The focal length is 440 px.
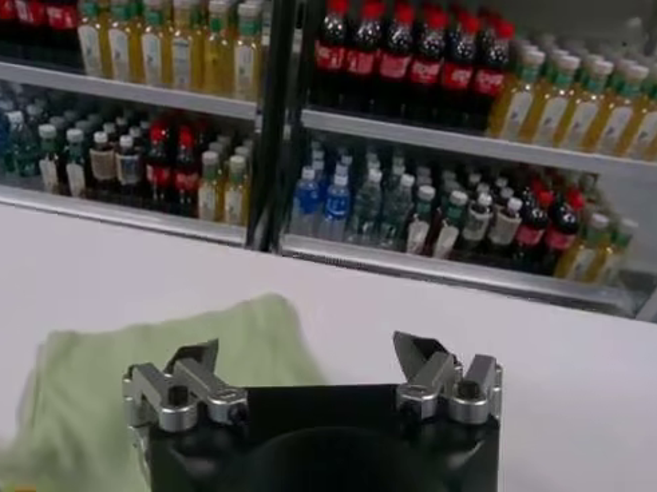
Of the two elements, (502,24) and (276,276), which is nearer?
(276,276)

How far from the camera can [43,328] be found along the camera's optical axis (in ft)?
0.88

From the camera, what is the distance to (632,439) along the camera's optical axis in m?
0.28

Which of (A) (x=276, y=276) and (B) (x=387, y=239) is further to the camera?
(B) (x=387, y=239)

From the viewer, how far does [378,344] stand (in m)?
0.31

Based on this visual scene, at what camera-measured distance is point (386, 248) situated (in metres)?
1.17

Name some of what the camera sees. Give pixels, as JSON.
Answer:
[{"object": "sleeve", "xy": [121, 368]}]

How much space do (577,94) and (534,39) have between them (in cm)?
26.1

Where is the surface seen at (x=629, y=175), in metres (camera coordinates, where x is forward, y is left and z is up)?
(1.033, -0.677, 0.159)

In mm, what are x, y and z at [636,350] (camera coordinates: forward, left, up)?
(355, -238, -82)

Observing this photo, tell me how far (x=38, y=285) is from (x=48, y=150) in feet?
3.31

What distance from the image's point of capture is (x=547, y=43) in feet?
3.64

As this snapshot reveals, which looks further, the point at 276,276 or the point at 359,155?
the point at 359,155

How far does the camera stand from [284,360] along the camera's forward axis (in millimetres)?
278

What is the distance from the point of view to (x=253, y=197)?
1.05m

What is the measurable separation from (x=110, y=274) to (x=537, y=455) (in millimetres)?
306

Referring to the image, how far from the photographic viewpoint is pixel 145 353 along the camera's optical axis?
0.27 meters

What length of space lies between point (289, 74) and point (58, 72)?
55.8 centimetres
